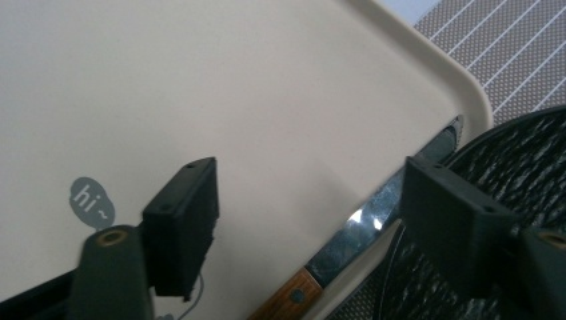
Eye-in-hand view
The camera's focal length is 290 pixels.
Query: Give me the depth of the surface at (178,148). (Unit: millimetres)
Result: 152 millimetres
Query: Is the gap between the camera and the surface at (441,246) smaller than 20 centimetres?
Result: Yes
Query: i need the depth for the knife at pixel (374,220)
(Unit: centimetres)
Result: 13.6 centimetres
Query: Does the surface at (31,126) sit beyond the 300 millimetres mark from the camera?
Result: No
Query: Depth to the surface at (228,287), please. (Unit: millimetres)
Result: 135 millimetres
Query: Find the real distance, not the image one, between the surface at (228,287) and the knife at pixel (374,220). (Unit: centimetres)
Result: 7.5 centimetres
